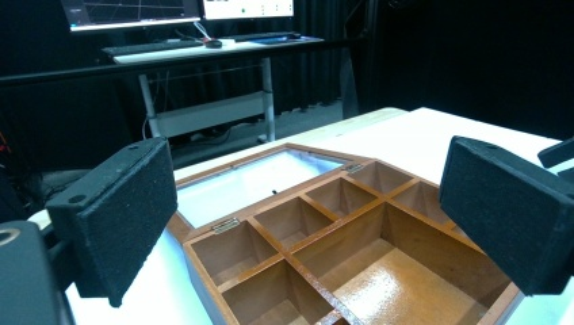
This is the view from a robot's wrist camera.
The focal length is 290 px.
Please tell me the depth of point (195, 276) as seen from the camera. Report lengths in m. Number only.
0.246

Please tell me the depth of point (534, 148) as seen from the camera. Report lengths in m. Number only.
0.503

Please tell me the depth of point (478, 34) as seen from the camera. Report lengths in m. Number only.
1.170

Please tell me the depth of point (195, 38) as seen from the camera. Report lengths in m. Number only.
1.600

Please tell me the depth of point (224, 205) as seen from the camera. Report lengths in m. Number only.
0.383

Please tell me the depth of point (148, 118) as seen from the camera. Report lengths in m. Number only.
1.638

